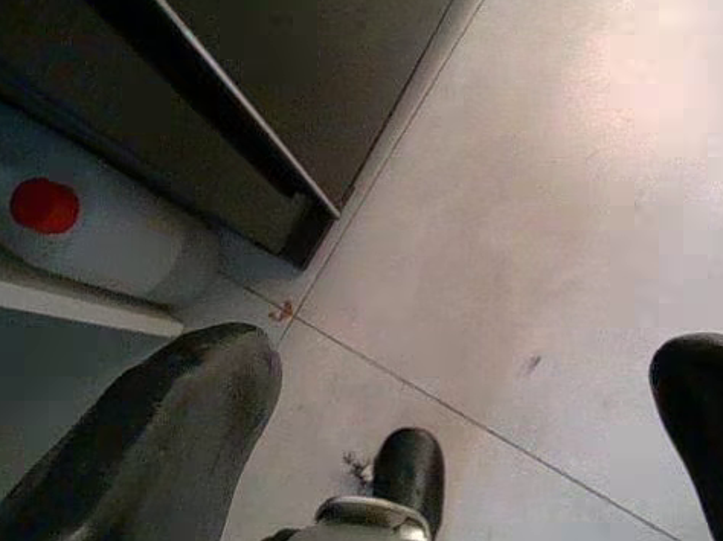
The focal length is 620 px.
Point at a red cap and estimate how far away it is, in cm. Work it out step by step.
Pixel: (43, 204)
Edges: (35, 231), (54, 181)
Apparent size = sqrt((54 - 35)**2 + (231 - 181)**2) = 53 px
Physical size ~ 3.9 cm
Depth = focal length * physical size / apparent size = 620 * 3.9 / 53 = 45.6 cm
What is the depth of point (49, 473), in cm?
6.0
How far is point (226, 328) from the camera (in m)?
0.10
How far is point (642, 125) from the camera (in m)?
0.64
